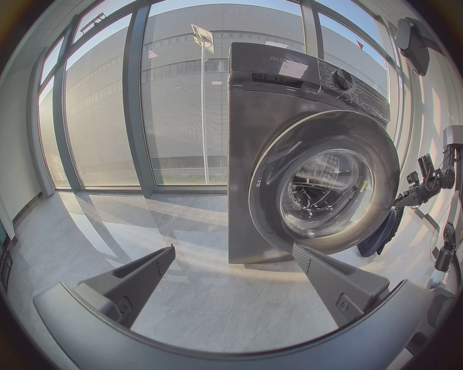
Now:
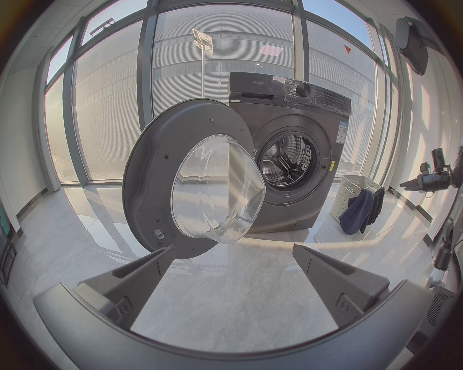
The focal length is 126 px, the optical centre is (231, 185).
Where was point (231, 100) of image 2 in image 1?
[232, 85]
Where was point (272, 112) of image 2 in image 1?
[300, 109]
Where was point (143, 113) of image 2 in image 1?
[130, 114]
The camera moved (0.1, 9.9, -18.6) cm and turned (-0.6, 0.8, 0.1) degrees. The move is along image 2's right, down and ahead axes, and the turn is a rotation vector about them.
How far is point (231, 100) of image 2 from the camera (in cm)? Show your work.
Same point in image 1: (232, 85)
Lens distortion: too large to triangulate
Estimated depth ≈ 41.5 cm
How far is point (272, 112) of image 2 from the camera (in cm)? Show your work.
Same point in image 1: (300, 109)
Lens distortion: too large to triangulate
Estimated depth ≈ 43.2 cm
